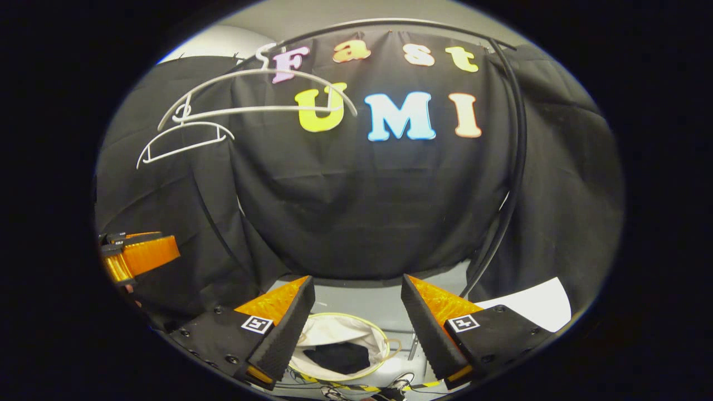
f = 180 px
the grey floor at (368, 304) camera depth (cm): 88.5
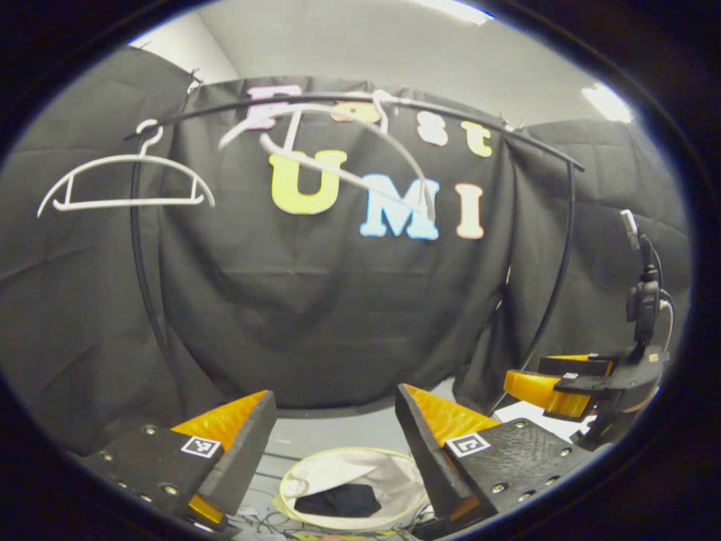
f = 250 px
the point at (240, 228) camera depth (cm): 44.1
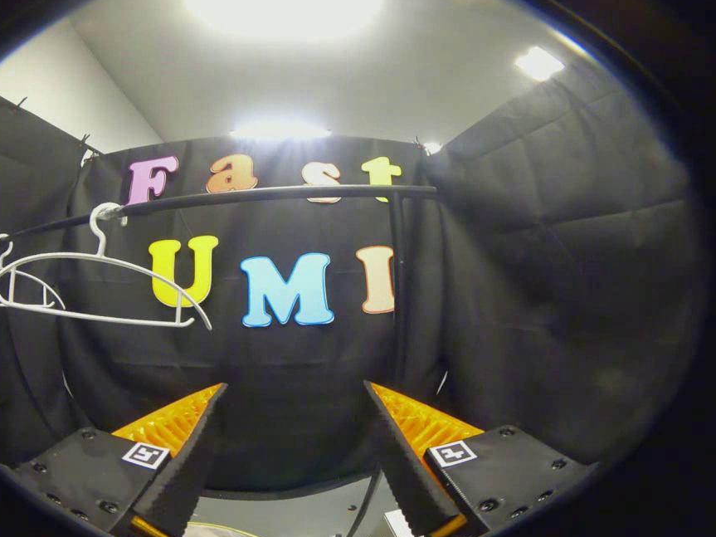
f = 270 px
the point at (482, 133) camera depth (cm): 76.5
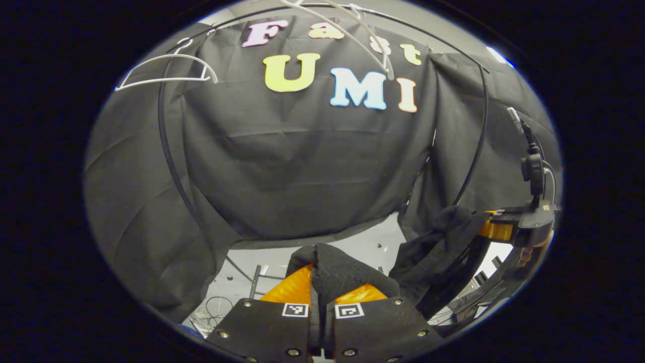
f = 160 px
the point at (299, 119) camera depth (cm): 34.1
